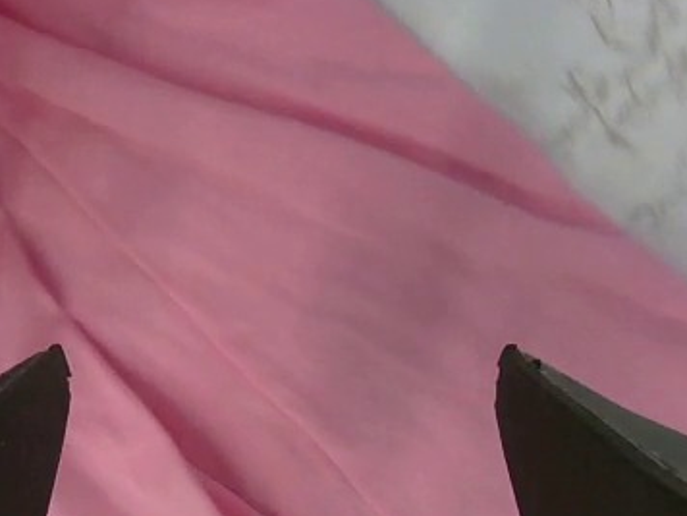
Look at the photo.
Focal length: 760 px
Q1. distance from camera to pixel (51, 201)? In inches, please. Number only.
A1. 10.4

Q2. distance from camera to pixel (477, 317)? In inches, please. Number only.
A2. 10.0

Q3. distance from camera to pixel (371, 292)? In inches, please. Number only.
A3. 10.1

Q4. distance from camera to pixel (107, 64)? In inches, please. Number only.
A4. 10.2

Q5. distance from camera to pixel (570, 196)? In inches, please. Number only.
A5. 9.9

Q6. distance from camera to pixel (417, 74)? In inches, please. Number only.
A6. 9.9

